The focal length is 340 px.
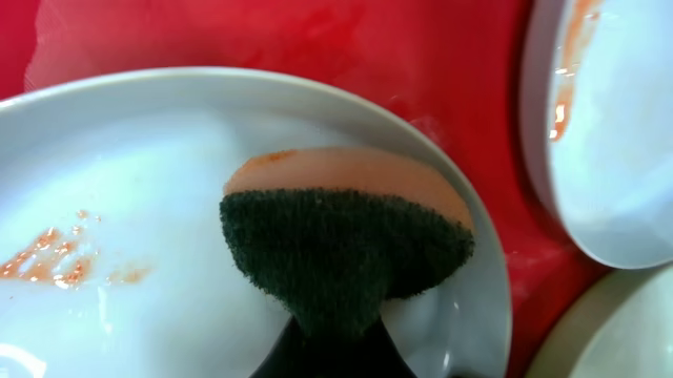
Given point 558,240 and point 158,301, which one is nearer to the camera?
point 158,301

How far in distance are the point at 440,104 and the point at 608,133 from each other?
0.09 meters

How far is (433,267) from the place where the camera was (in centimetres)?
7.5

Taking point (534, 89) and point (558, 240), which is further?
point (558, 240)

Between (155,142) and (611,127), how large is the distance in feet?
0.58

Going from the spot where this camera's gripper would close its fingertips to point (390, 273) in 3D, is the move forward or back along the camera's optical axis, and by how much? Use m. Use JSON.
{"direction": "back", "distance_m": 0.023}

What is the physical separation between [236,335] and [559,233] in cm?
14.4

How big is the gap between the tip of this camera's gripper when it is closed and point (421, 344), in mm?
52

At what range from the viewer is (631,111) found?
0.15m

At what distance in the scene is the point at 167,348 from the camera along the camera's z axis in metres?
0.09

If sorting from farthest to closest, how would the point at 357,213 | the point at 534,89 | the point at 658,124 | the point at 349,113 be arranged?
the point at 658,124 > the point at 534,89 > the point at 349,113 > the point at 357,213

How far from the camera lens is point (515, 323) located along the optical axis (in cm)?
15.6

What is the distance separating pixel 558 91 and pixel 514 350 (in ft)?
0.39

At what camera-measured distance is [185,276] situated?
3.60 inches

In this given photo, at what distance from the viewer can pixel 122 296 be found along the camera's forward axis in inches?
3.42

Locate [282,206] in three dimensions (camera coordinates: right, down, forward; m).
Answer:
(-0.011, 0.003, 0.067)

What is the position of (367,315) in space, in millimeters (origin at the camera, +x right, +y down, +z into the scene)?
(6, 27, 72)

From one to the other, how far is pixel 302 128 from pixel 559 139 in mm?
112

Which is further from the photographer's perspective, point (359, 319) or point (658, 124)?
point (658, 124)

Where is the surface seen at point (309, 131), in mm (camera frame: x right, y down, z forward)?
(-7, -15, 89)

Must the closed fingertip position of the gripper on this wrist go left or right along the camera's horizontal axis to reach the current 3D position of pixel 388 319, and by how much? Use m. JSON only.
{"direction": "right", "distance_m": 0.019}

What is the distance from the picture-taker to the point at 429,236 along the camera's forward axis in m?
0.07

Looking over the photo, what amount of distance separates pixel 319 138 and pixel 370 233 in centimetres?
3.3

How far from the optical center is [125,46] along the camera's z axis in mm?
80

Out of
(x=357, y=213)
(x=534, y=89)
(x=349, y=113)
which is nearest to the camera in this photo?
(x=357, y=213)

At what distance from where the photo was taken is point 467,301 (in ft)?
0.40

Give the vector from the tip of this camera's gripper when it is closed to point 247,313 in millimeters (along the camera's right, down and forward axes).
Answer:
(-25, 2, 4)
